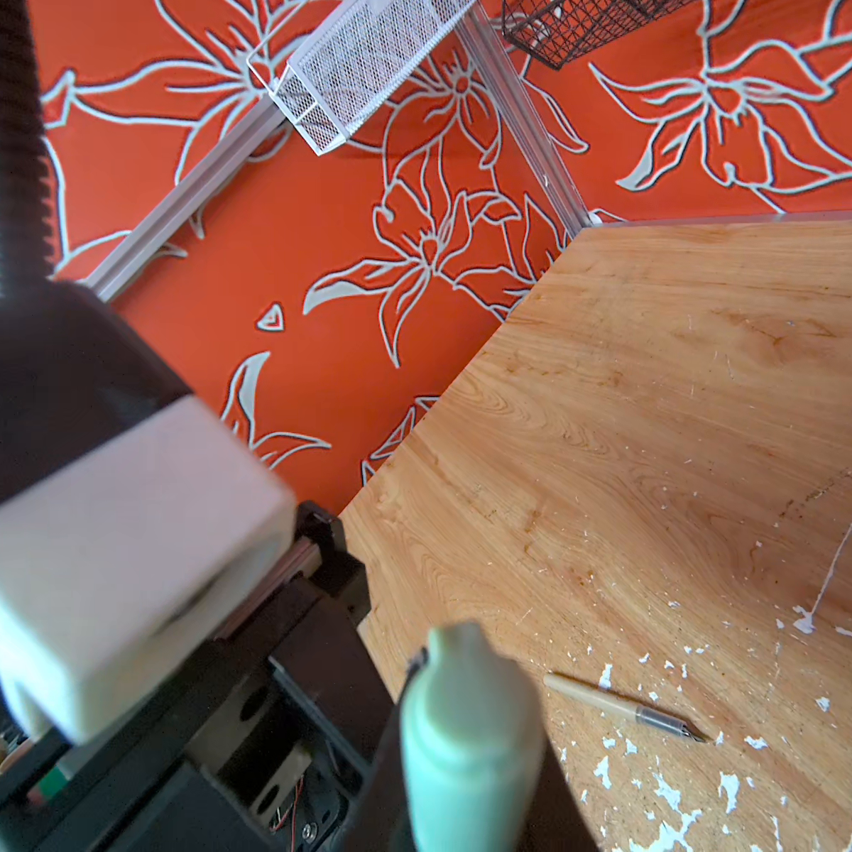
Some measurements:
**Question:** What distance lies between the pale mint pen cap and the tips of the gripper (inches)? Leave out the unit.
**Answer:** 1.7

